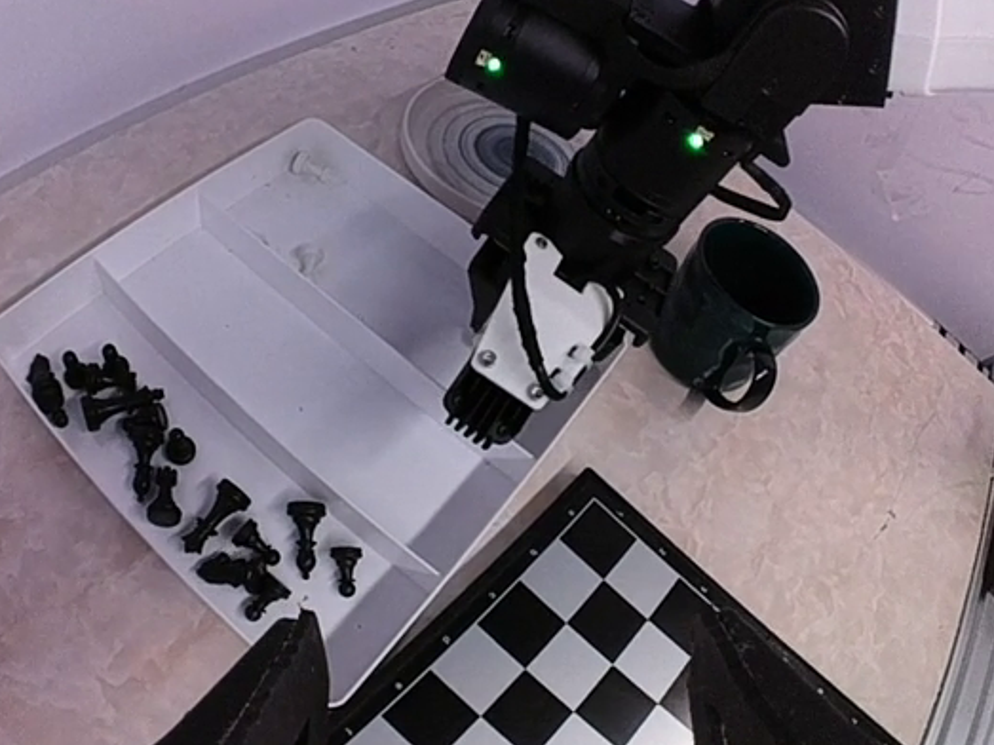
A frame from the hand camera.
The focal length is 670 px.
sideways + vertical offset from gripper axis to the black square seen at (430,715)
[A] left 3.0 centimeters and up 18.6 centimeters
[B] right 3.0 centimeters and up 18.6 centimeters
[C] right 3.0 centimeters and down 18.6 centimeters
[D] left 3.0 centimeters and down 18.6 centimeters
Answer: D
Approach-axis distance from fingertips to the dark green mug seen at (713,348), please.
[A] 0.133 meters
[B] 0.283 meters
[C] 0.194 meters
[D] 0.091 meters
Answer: B
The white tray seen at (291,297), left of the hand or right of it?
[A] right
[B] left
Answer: B
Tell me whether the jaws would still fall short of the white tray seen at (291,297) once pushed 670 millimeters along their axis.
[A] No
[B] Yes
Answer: A
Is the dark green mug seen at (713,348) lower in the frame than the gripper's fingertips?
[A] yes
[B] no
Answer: B
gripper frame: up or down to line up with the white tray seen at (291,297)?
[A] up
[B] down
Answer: B
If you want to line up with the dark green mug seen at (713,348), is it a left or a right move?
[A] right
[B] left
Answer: A
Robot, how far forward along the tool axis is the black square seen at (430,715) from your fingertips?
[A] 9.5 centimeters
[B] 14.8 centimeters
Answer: A
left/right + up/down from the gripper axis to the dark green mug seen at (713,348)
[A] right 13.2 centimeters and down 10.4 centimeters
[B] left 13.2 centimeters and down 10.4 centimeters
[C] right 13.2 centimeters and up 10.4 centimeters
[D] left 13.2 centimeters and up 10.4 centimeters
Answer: A
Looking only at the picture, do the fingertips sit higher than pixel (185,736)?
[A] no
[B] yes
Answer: B
